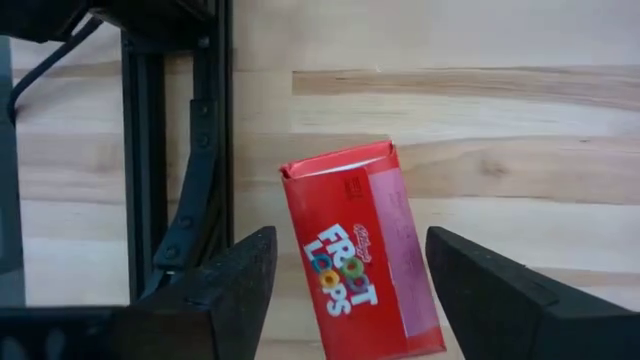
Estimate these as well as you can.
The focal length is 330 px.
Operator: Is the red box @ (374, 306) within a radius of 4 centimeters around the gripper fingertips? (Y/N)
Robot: Y
